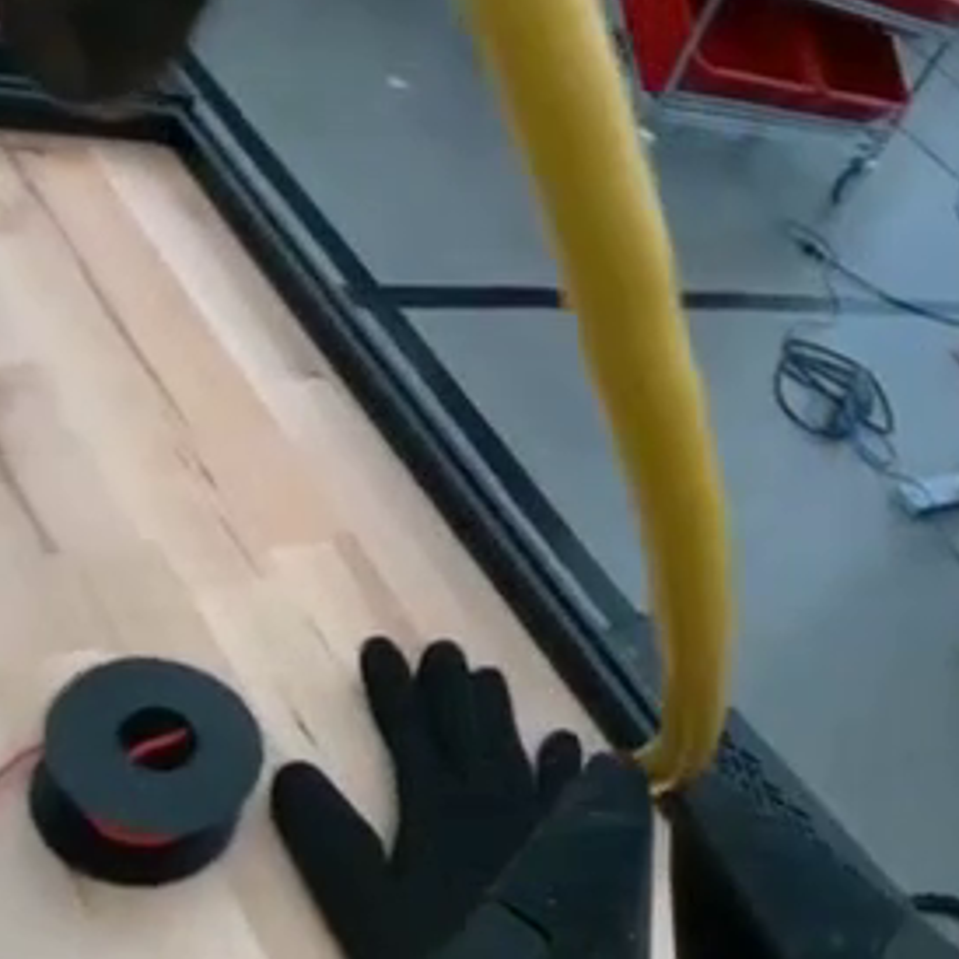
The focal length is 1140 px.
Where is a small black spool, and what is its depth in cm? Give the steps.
Pixel: (148, 768)
Endpoints: (118, 884), (173, 664)
Span in pixels = √((173 − 118)² + (884 − 664)²) = 227 px
Real span ≈ 7.2 cm
Distance from the camera = focal length × real span / span in pixels = 1140 × 7.2 / 227 = 36.2 cm
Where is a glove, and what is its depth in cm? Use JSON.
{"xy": [474, 796], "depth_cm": 42.0}
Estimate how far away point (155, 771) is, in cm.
35.1
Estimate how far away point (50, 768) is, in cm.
33.6
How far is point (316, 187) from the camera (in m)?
2.294
